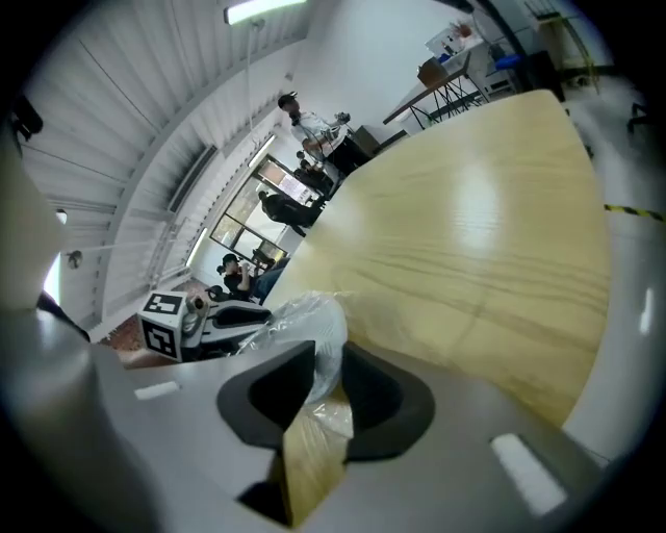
Prompt: Is the camera closer to the spot at (449, 165) than to the spot at (188, 234)?
Response: Yes

Prompt: The spot at (241, 310) is how far from the camera (cm)?
Response: 23.5

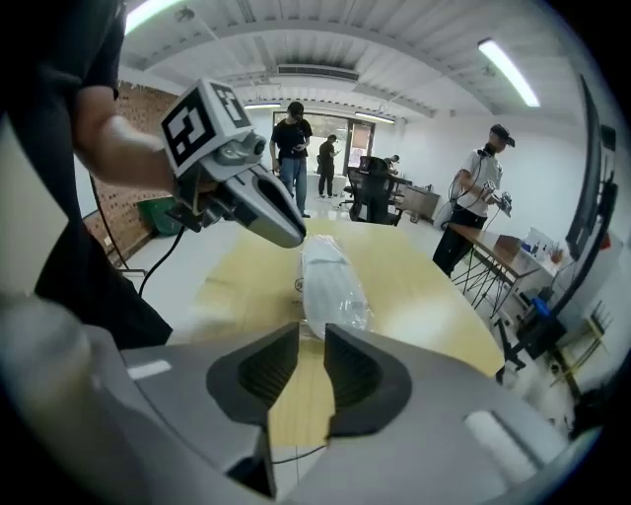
Prompt: Is the camera closer to the spot at (436, 140) than to the spot at (278, 322)?
Response: No

Prompt: The spot at (372, 221) is how far from the camera (cm)?
Response: 153.1

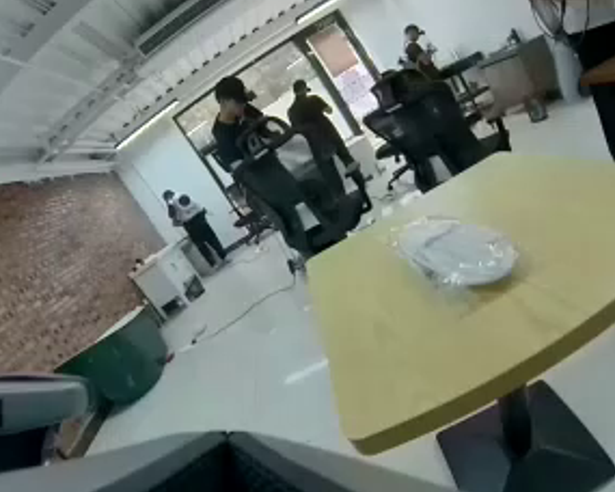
Prompt: Is the camera closer to the spot at (134, 432) than to the spot at (145, 108)?
Response: Yes

Prompt: The spot at (378, 475) is how far from the camera (cm)?
Response: 7.3

